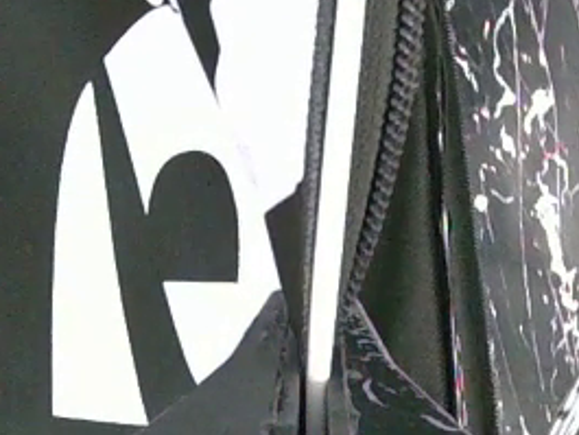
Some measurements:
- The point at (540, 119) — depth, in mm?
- approximately 382mm
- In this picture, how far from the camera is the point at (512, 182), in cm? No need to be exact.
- approximately 38cm
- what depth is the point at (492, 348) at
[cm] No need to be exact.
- approximately 37cm
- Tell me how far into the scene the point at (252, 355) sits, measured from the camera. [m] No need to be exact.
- approximately 0.11m
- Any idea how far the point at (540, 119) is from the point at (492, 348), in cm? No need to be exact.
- approximately 11cm
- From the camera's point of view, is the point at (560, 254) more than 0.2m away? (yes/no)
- yes
